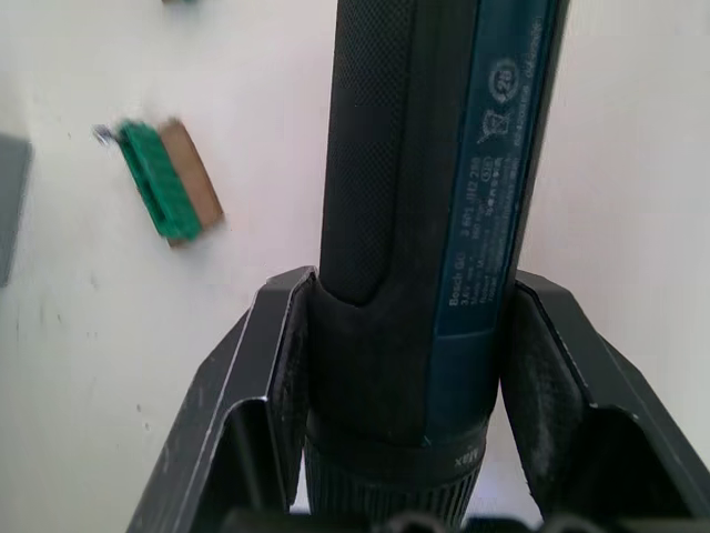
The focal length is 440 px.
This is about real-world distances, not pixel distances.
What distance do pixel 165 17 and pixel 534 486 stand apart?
0.204 metres

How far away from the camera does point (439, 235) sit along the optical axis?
6.4cm

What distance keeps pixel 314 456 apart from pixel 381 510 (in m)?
0.016

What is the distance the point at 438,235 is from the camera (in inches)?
2.52

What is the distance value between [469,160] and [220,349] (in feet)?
0.153

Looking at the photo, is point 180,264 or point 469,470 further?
point 180,264

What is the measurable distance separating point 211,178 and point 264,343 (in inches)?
4.73

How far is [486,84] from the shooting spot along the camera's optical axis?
0.194 feet

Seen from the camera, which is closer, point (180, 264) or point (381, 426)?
point (381, 426)

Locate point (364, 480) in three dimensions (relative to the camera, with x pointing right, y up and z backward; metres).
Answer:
(0.002, -0.039, -0.078)

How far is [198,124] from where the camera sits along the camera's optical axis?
0.563 feet

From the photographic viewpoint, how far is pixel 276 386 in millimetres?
61

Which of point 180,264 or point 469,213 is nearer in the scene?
point 469,213

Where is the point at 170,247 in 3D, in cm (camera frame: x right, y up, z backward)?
(-7.5, 0.6, -17.4)

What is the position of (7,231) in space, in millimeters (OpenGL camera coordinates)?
(-161, 14, -197)

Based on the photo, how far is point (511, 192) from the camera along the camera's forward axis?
6.5 cm

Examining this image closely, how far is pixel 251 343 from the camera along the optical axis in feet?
0.218

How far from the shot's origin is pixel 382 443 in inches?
2.97

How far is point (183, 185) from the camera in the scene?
0.165 meters

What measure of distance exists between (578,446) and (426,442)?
0.080ft
